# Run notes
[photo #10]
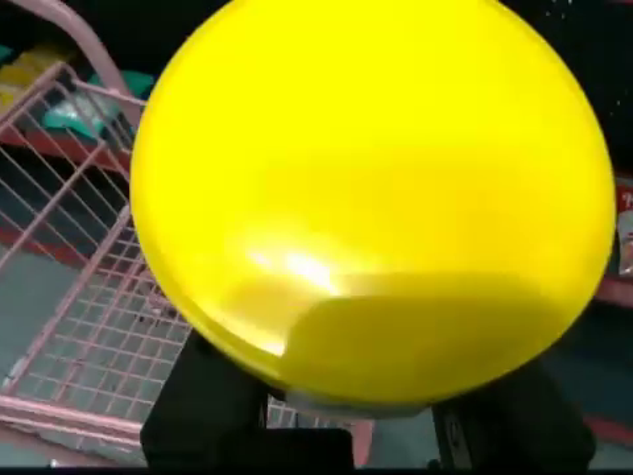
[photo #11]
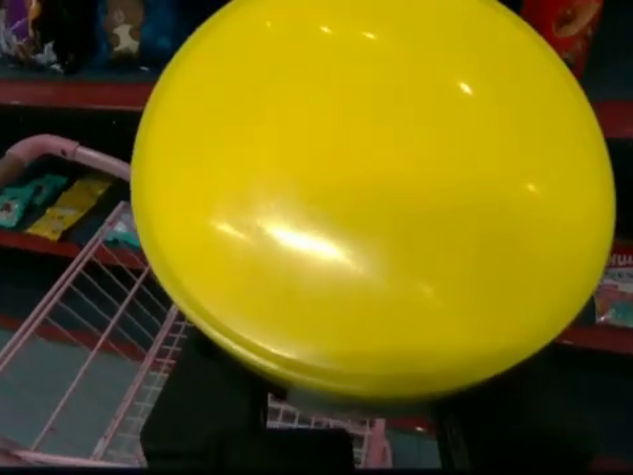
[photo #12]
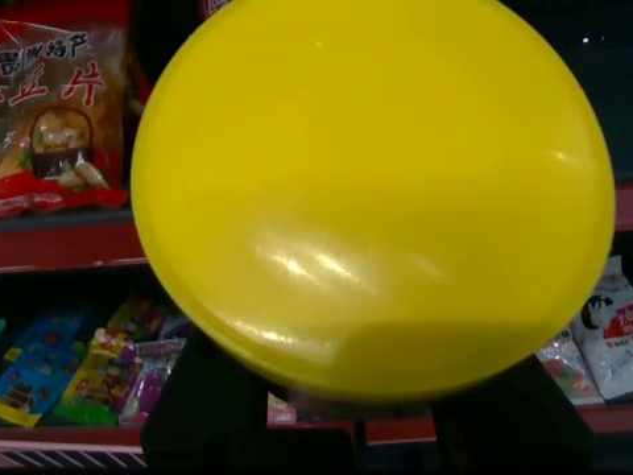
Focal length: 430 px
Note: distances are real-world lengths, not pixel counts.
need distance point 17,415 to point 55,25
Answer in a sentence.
The estimated distance from point 55,25 to point 17,415 is 24 inches.
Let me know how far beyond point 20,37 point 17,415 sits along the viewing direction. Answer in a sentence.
Along the optical axis, point 17,415 is offset behind point 20,37 by 9 inches.
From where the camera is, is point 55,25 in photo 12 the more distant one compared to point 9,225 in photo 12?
yes
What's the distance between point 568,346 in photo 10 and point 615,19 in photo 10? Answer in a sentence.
A straight line from point 568,346 in photo 10 to point 615,19 in photo 10 would be 27 inches long.
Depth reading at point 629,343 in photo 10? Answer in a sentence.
The distance between the camera and point 629,343 in photo 10 comes out to 40 inches.
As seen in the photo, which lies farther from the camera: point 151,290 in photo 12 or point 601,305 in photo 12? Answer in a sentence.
Comparing point 151,290 in photo 12 with point 601,305 in photo 12, the object at greater depth is point 151,290 in photo 12.
